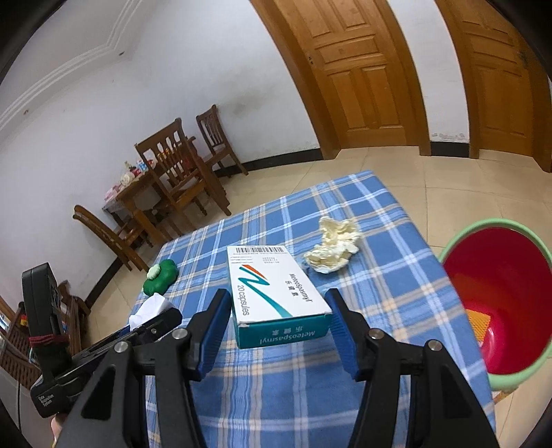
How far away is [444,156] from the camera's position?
1183mm

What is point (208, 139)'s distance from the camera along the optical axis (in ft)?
7.487

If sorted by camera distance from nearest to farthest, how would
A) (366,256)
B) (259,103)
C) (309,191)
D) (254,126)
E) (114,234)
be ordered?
(366,256)
(309,191)
(114,234)
(259,103)
(254,126)

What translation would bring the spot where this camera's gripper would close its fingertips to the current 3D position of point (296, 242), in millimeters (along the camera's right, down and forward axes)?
(30, -32, 201)

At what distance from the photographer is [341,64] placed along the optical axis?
125.3 cm

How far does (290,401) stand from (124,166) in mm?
2940

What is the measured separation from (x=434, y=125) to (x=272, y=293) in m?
1.761

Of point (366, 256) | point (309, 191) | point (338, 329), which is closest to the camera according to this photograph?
point (338, 329)

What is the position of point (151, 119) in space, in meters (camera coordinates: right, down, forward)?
(-1.756, -1.688, 2.248)

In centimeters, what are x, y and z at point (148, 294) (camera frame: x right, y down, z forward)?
(-27.2, 11.7, 38.0)

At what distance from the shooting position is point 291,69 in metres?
1.304

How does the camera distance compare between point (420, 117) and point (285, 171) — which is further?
point (285, 171)

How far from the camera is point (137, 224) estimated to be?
5.050ft

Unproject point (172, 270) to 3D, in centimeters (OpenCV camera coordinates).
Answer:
(-21.2, 6.4, 39.2)

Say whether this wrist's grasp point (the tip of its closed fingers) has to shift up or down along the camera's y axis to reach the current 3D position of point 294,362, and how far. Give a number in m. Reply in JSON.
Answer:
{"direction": "down", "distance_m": 0.091}

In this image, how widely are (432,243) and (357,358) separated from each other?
3.348 ft

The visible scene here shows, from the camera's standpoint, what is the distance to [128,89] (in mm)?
1803

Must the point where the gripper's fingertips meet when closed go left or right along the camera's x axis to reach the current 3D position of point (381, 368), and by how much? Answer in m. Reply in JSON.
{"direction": "right", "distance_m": 0.033}

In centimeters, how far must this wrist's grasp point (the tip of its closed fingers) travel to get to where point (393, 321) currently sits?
13.4

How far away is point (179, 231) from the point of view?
179.6 cm

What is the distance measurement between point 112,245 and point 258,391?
2.197 m

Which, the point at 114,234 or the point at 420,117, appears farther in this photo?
the point at 114,234

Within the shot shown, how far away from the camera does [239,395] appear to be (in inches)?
7.18

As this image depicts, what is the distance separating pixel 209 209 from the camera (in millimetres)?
2098

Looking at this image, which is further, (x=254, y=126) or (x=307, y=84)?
(x=254, y=126)

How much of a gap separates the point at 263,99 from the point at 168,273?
74.34 inches

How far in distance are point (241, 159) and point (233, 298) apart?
2.497 metres
